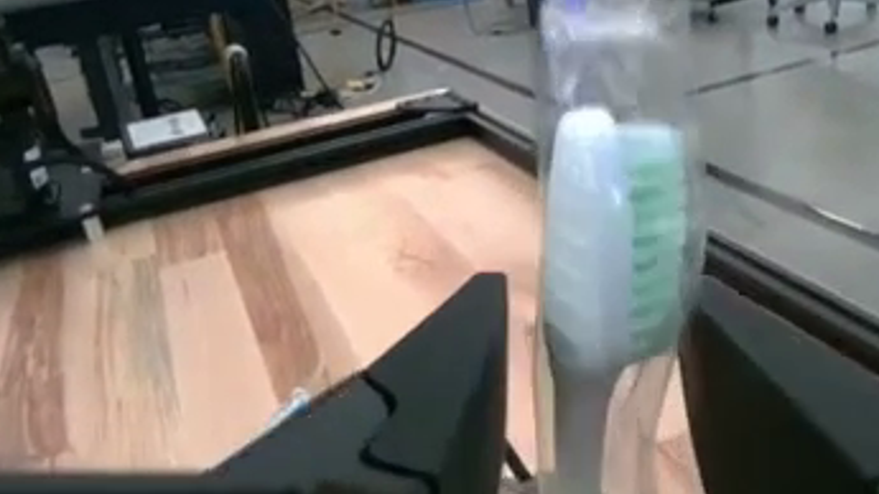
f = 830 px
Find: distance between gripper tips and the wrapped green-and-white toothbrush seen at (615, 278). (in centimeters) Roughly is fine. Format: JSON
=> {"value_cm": 2}
